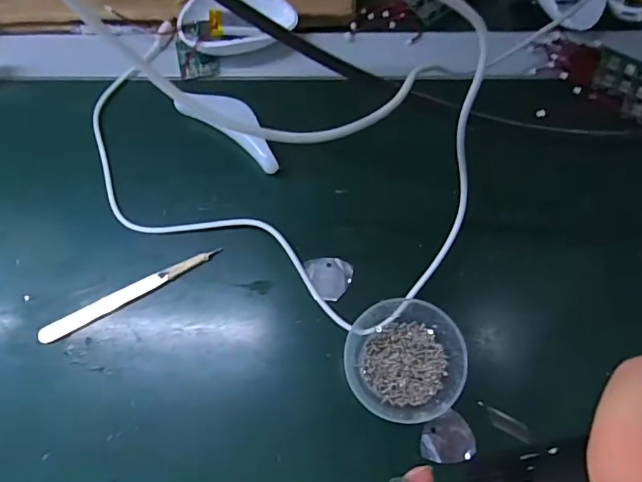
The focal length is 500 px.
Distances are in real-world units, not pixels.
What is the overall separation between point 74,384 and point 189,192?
0.476ft

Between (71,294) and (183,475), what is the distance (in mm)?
140

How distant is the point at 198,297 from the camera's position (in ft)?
1.06

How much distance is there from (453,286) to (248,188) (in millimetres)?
157

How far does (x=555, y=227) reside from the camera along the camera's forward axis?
1.135ft

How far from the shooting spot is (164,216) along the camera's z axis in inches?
13.54

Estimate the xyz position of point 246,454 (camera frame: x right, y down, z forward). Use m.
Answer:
(-0.045, 0.130, 0.300)

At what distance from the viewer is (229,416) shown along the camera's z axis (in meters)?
0.31

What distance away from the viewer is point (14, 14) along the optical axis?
1.305 feet

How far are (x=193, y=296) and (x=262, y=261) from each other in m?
0.05

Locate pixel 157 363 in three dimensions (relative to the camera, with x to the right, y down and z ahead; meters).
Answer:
(-0.105, 0.078, 0.314)

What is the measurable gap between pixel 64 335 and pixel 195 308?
86mm

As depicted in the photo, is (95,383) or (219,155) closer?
(95,383)

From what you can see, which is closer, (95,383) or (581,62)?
(95,383)

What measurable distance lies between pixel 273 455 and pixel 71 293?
171 mm

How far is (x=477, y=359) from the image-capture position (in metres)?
0.30

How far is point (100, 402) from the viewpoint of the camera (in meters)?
0.31

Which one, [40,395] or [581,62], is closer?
[40,395]

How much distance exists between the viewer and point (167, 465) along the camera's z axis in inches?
11.74

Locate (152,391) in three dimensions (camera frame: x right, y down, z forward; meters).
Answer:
(-0.106, 0.095, 0.310)

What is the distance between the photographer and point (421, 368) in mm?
284
